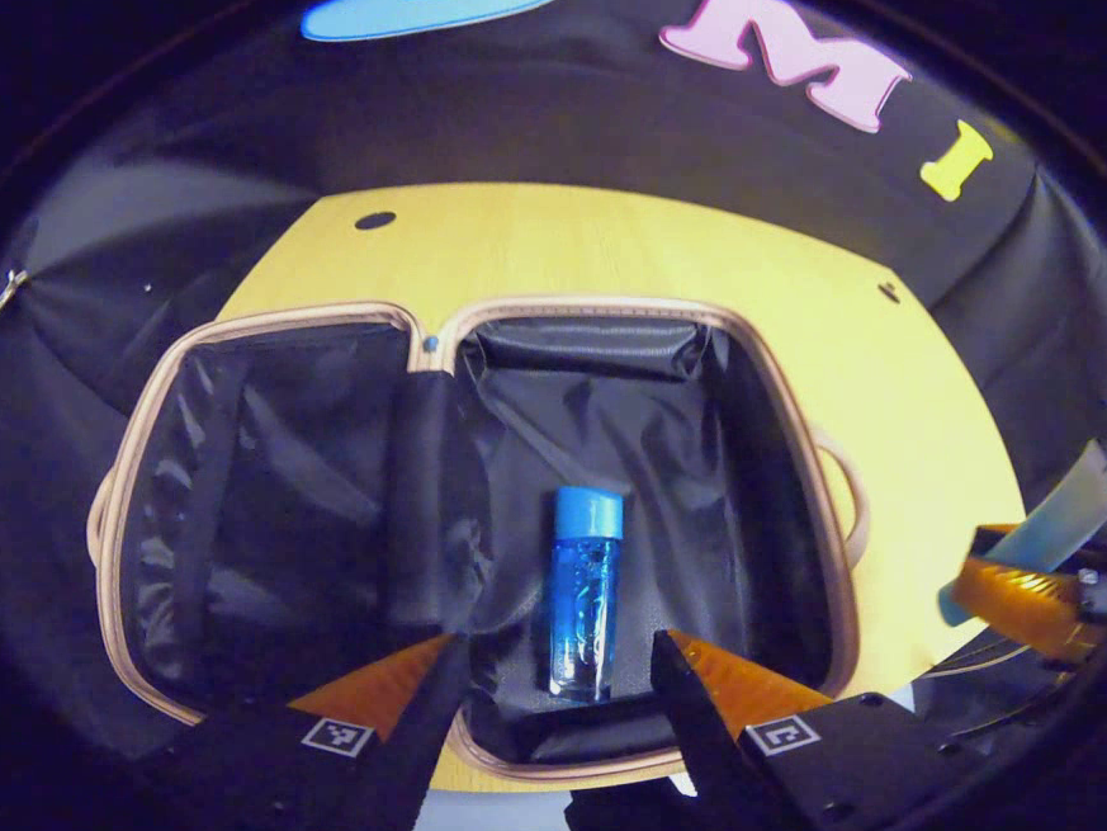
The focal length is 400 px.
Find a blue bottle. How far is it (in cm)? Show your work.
Pixel: (585, 590)
Opposite edges: (547, 593), (617, 597)
Size in the image = √((617 − 547)² + (597 − 593)²) = 70 px
Real size ≈ 3.9 cm
Depth = focal length × real size ÷ size in the image = 400 × 3.9 ÷ 70 = 22.3 cm
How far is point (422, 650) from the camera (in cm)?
11.8
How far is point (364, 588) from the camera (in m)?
0.19
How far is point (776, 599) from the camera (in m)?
0.21
